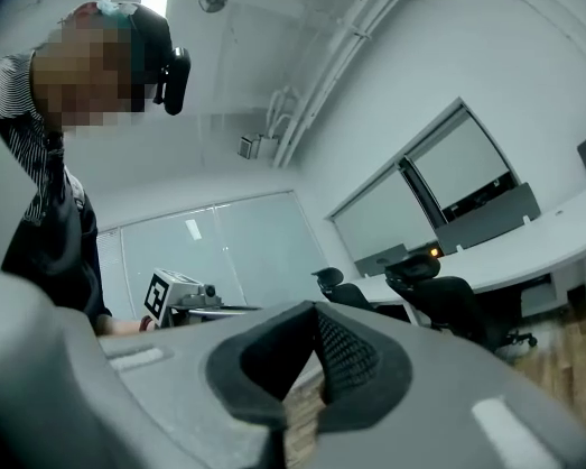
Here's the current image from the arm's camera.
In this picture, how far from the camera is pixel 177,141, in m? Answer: 2.1 m
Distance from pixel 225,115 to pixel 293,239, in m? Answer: 2.4 m
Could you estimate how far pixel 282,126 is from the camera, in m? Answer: 2.3 m
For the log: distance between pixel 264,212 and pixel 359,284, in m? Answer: 1.5 m
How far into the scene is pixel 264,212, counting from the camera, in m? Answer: 2.3 m
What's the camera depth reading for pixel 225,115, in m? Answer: 2.5 m
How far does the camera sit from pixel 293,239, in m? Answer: 2.3 m
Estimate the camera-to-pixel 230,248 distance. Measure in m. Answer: 2.0 m
